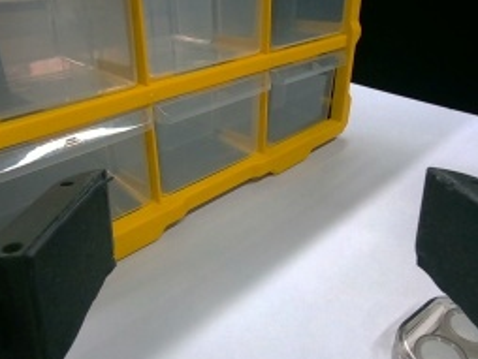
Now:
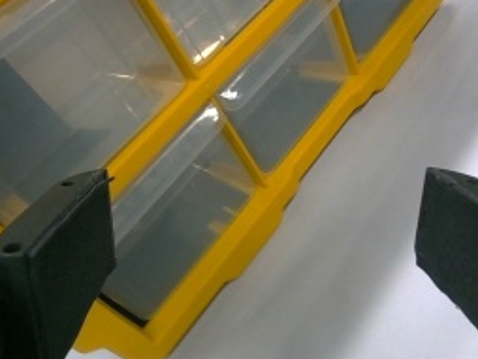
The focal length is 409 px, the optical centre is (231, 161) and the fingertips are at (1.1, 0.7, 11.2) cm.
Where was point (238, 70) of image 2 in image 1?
[179, 95]
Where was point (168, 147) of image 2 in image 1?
[95, 124]
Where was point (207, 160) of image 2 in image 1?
[117, 167]
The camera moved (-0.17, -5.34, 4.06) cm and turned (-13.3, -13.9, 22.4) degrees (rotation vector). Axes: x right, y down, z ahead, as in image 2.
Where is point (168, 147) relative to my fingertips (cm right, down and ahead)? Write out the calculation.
Match in image 1: (95, 124)
Lens distortion: small
Without the rotation = (95, 124) rotated by (13.3, 13.9, -22.4) degrees = (172, 67)
Disparity in y = 67 - 147 = -80 px
Pixels from centre = 67 - 161 = -94 px
Depth = (focal length * move down - pixels from centre * move ahead) / disparity = (409 * (-5.34) - (-94) * 4.06) / (-80) = (-2184.06 - (-381.64)) / (-80) = -1802.42 / (-80) = 22.5 cm
Right of the camera = (x - centre x) * depth / focal length = (168 - 231) * 22.5 / 409 = -3.5 cm
Down from the camera = (y - centre y) * depth / focal length = (147 - 161) * 22.5 / 409 = -0.8 cm
Offset = (right, down, depth) - fingertips = (-3.5, -0.8, 22.5) - (1.1, 0.7, 11.2) = (-4.6, -1.5, 11.3) cm
Between the fingers? no
